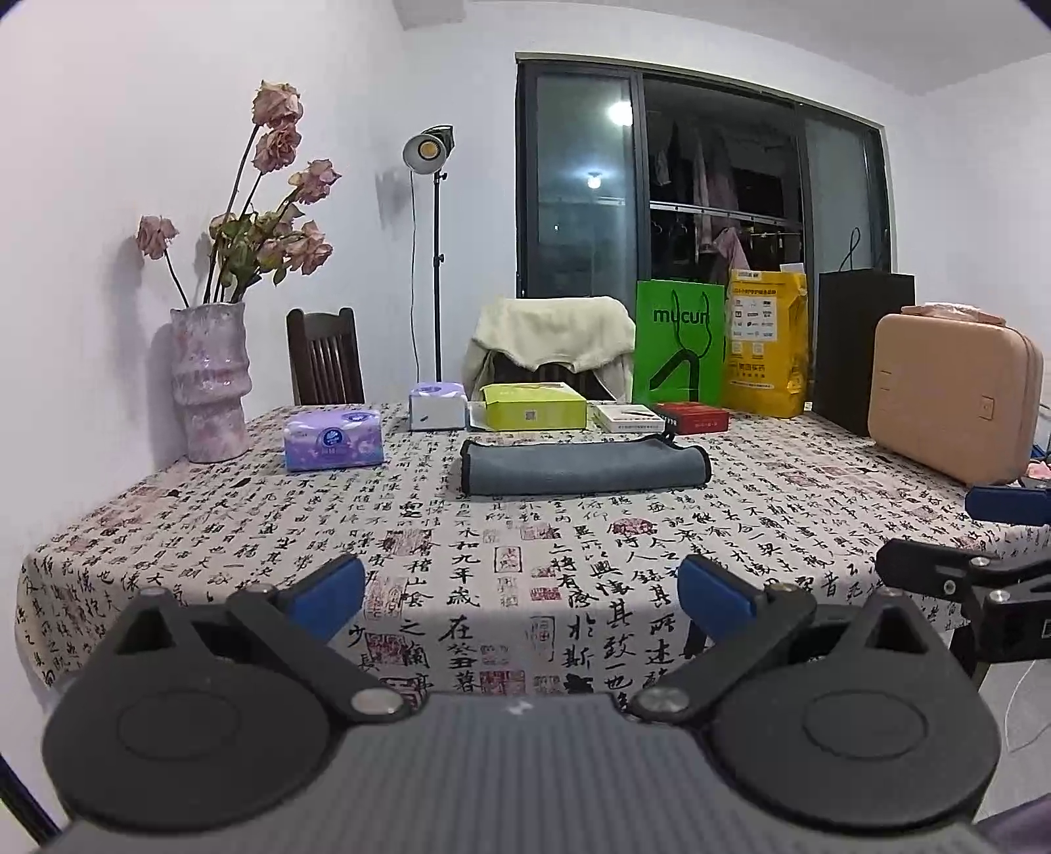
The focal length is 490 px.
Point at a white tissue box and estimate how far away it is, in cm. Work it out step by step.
Pixel: (435, 404)
Edge pixels: (408, 406), (466, 406)
Apparent span = 466 − 408 = 58 px
Real span ≈ 10.1 cm
Distance = focal length × real span ÷ apparent span = 490 × 10.1 ÷ 58 = 85.3 cm
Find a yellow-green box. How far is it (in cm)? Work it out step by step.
Pixel: (512, 404)
Edge pixels: (486, 407), (587, 405)
Apparent span = √((587 − 486)² + (407 − 405)²) = 101 px
Real span ≈ 17.5 cm
Distance = focal length × real span ÷ apparent span = 490 × 17.5 ÷ 101 = 84.9 cm
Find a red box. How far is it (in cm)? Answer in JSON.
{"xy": [688, 419], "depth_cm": 81.9}
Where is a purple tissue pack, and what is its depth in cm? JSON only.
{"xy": [319, 437], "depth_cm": 61.7}
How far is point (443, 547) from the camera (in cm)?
43.4
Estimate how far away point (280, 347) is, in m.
1.101
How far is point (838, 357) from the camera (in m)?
0.892
